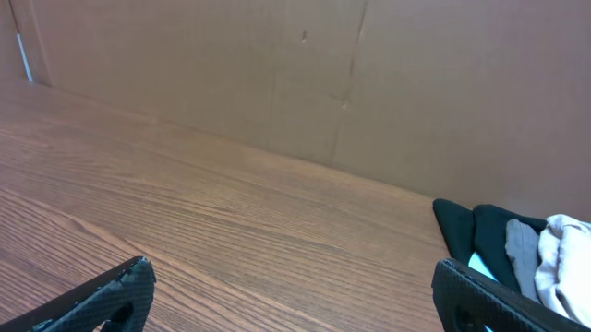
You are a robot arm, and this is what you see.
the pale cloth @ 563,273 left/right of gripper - right
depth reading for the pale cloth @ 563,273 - 33.5 centimeters
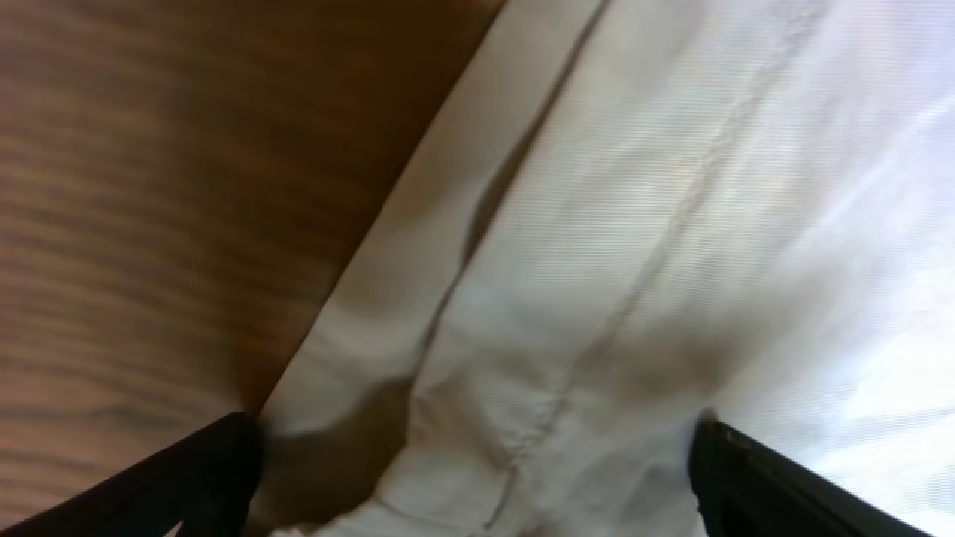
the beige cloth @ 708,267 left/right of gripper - right
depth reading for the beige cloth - 8.3 centimeters
